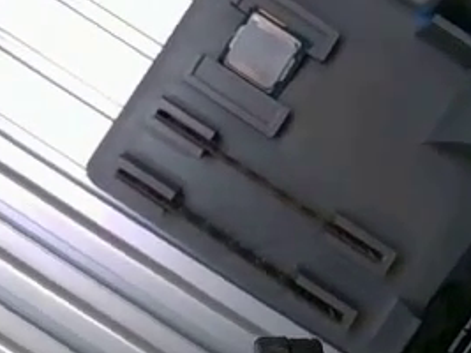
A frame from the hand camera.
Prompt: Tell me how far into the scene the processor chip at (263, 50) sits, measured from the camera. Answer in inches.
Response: 14.2 inches

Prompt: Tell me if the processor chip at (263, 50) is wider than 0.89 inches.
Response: Yep

